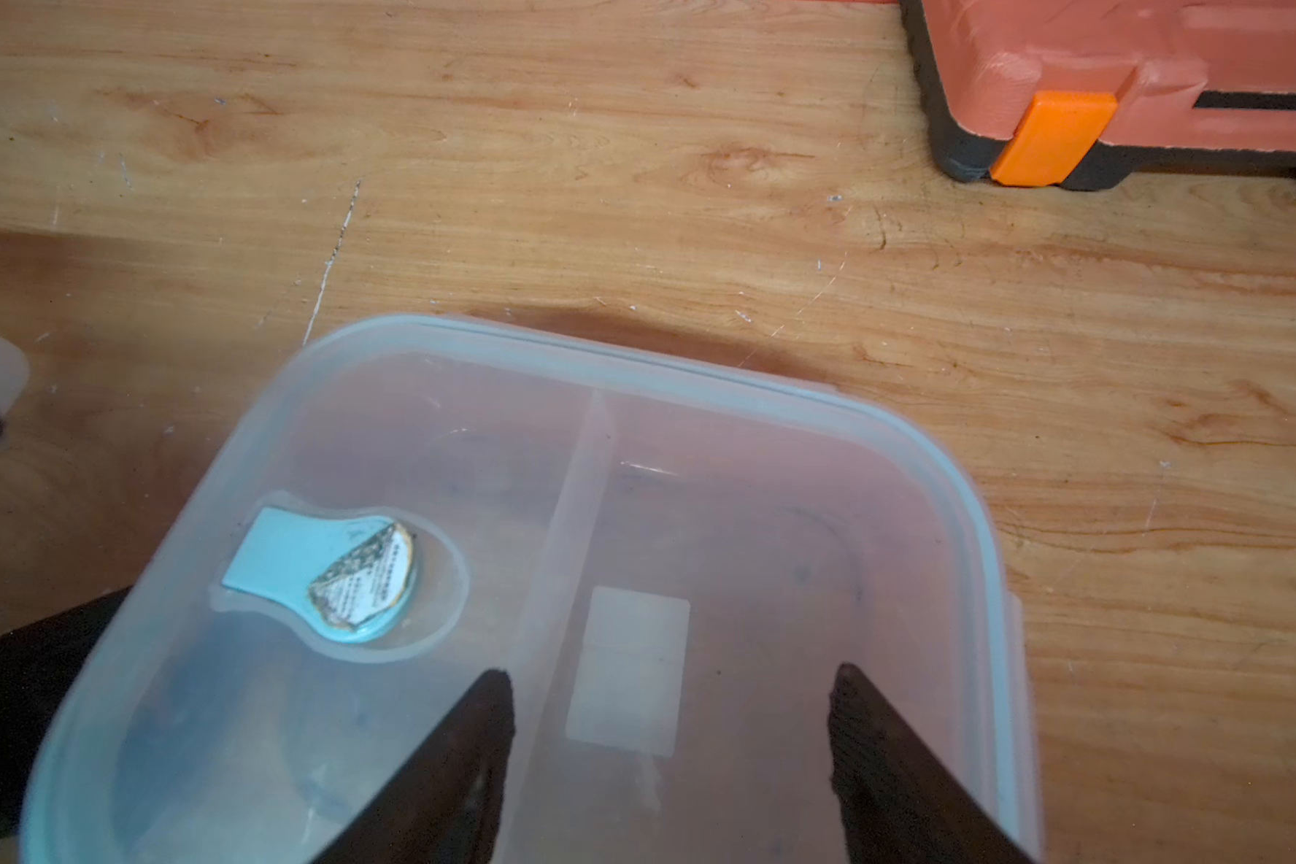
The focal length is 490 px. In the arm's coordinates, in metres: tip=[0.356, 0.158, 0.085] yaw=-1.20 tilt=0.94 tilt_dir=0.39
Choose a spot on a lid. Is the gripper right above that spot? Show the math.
Lid: at (650, 530)
Spot straight below the gripper: (681, 693)
Gap right in the image ≈ -0.011 m
Gap up in the image ≈ 0.051 m
Image right, in the arm's axes = (cos(yaw), sin(yaw)) = (cos(-1.20), sin(-1.20)) = (0.362, -0.932)
Image up, in the arm's axes = (-sin(yaw), cos(yaw)) = (0.932, 0.362)
Move = gap right × image right + gap up × image up = -0.011 × (0.362, -0.932) + 0.051 × (0.932, 0.362) = (0.044, 0.029) m
Goal = tip + move = (0.356, 0.158) + (0.044, 0.029) = (0.400, 0.187) m
Distance to move = √(0.044² + 0.029²) = 0.053 m
Lined up (within 0.02 m)? 0.053 ≥ 0.02, so no
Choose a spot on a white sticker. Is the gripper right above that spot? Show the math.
White sticker: at (363, 582)
Spot straight below the gripper: (681, 693)
Gap right in the image ≈ -0.109 m
Gap up in the image ≈ 0.031 m
Image right, in the arm's axes = (cos(yaw), sin(yaw)) = (cos(-1.20), sin(-1.20)) = (0.362, -0.932)
Image up, in the arm's axes = (-sin(yaw), cos(yaw)) = (0.932, 0.362)
Move = gap right × image right + gap up × image up = -0.109 × (0.362, -0.932) + 0.031 × (0.932, 0.362) = (-0.011, 0.113) m
Goal = tip + move = (0.356, 0.158) + (-0.011, 0.113) = (0.345, 0.271) m
Distance to move = √((-0.011)² + 0.113²) = 0.114 m
Lined up (within 0.02 m)? 0.114 ≥ 0.02, so no
